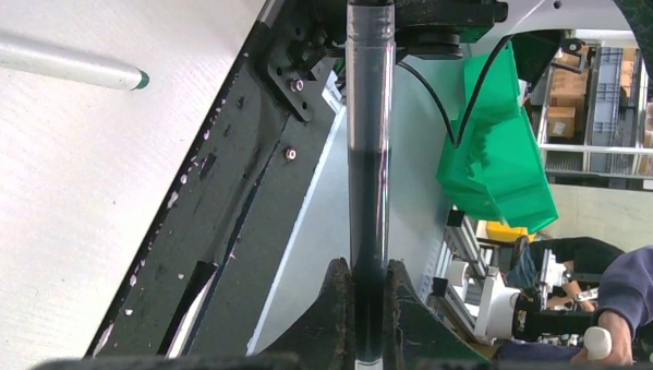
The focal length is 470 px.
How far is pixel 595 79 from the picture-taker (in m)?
3.652

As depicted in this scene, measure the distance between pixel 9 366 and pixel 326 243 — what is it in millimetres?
265

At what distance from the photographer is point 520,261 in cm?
243.5

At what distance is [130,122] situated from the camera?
27.0 centimetres

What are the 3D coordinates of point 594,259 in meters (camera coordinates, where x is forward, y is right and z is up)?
(2.190, 1.342, -0.369)

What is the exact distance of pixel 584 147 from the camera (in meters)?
3.637

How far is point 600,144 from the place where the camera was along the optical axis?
357.0 cm

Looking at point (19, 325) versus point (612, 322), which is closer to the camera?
point (19, 325)

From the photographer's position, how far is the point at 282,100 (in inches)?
14.61

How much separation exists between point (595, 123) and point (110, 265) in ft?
13.388

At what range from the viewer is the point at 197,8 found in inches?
11.93

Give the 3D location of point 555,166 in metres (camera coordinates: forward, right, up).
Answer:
(3.950, 2.023, 0.167)

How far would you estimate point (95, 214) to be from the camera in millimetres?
256

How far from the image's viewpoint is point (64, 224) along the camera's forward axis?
0.801 feet

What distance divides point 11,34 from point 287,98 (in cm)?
18.2

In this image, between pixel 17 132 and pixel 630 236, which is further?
pixel 630 236

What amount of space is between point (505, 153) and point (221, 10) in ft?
1.515

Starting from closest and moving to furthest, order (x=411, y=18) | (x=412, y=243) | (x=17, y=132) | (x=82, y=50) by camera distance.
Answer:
(x=17, y=132) → (x=82, y=50) → (x=411, y=18) → (x=412, y=243)

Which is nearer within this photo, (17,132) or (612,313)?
(17,132)

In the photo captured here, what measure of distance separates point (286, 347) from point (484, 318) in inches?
36.66

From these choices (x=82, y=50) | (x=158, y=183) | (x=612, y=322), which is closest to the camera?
(x=82, y=50)

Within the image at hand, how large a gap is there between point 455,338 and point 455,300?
29.21 inches

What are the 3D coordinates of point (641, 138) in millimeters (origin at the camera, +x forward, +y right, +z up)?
(3387, 2436, 369)
